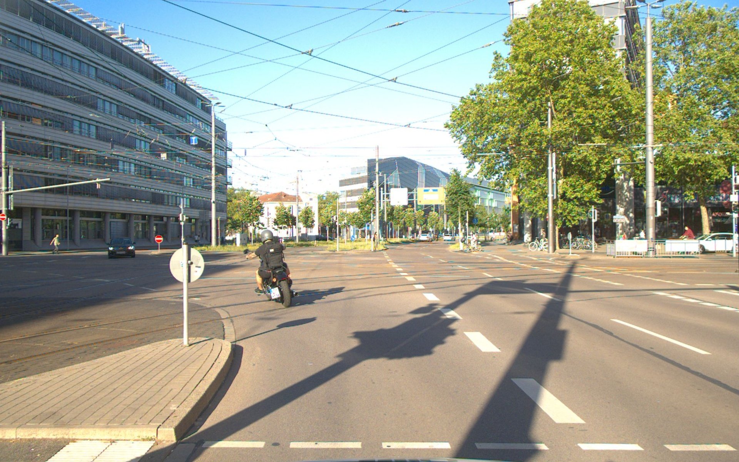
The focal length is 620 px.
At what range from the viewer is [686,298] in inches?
569

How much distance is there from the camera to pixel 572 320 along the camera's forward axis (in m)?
10.8

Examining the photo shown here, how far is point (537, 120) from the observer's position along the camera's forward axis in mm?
49707

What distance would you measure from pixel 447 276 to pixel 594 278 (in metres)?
4.81

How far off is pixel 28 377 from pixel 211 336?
2.78m

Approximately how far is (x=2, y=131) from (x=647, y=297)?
61756 mm

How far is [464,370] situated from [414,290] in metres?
9.35

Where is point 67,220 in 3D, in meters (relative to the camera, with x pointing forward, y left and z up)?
(68.81, 34.09, 0.70)

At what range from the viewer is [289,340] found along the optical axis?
28.8ft

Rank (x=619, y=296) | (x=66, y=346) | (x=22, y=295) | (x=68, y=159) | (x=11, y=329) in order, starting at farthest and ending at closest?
(x=68, y=159) > (x=22, y=295) > (x=619, y=296) > (x=11, y=329) > (x=66, y=346)

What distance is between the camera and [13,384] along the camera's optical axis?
6.29 m

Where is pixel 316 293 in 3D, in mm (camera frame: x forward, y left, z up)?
(15923, 1497, -1615)

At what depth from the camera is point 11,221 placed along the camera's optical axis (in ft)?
186

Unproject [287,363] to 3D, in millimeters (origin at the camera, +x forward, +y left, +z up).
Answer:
(7416, 1049, -1547)

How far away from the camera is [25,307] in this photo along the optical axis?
13.8 metres

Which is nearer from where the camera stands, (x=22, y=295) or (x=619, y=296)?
(x=619, y=296)

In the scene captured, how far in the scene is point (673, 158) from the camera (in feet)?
167

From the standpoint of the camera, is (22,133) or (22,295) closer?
(22,295)

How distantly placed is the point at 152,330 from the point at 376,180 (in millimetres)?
51968

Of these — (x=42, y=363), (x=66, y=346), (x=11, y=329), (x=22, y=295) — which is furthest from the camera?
(x=22, y=295)

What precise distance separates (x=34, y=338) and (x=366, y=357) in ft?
17.5

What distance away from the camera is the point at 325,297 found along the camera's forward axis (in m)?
14.9

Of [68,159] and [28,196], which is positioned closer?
[28,196]
